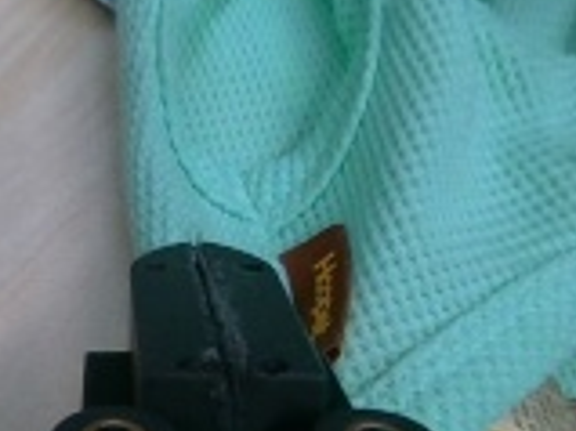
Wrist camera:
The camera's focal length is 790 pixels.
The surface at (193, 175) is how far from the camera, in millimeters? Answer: It's about 141 millimeters away.
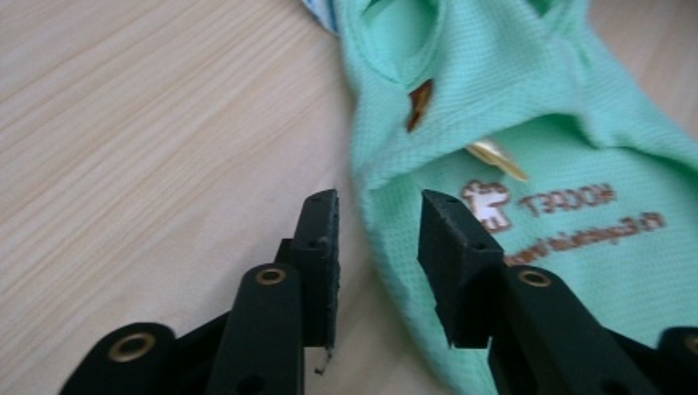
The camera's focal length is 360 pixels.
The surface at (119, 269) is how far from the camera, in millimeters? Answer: It's about 136 millimeters away.
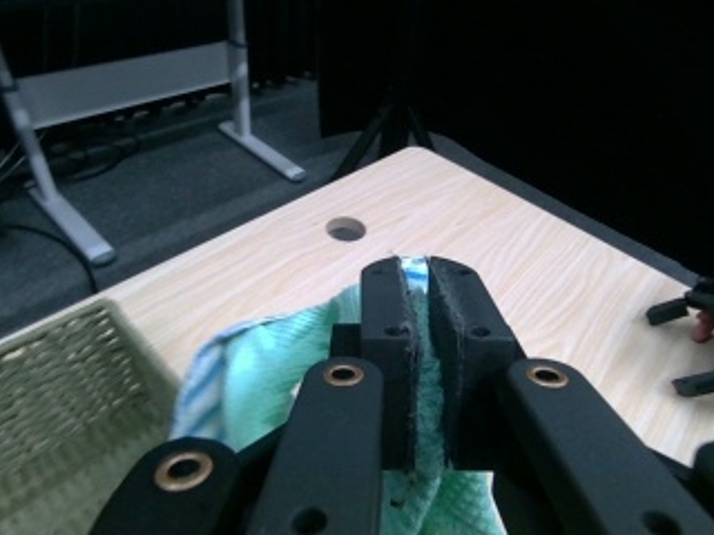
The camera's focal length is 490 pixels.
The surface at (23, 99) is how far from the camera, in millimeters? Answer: It's about 1433 millimeters away.
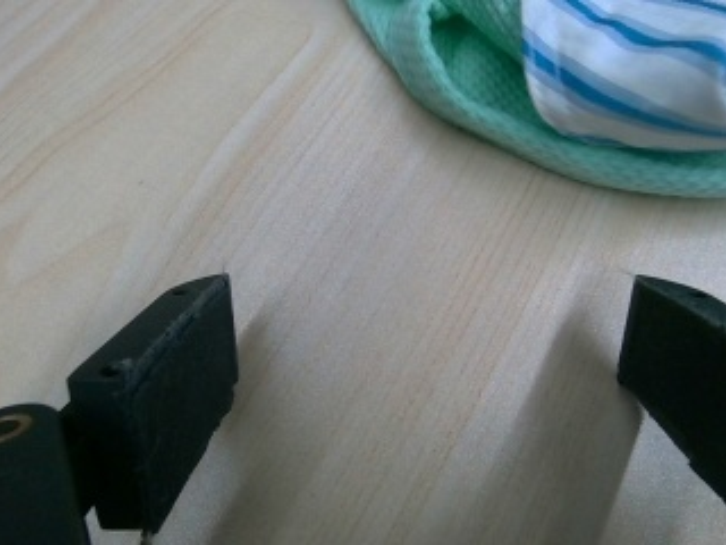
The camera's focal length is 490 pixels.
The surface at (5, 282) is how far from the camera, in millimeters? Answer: It's about 114 millimeters away.
